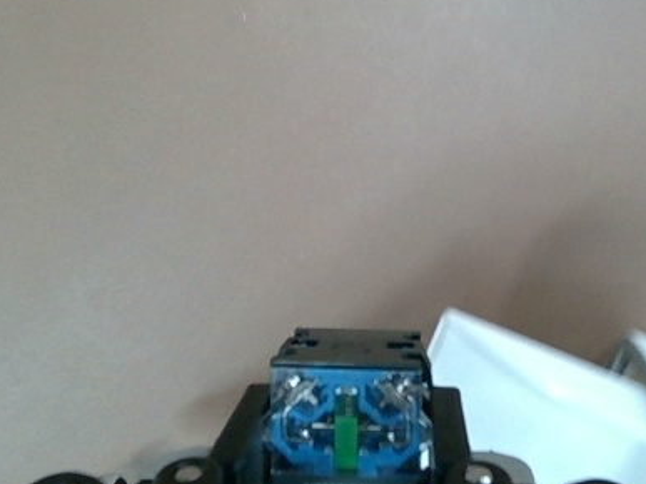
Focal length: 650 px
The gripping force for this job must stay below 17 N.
how far between pixel 443,239 and the spot at 346,431
Use a full sentence. -> distance from pixel 443,239 to the spot at 346,431 is roughly 31 cm
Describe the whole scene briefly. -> A black-topped device with a see-through blue front and a green strip sits at the bottom of the view, between black parts. To its right is a white object with a straight edge, with part of a greyish item at the right edge of the photo. A beige surface with soft shadows fills the rest of the view.
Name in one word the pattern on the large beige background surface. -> Plain
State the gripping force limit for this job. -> The gripping force must stay below 17 N.
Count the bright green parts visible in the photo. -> Just one
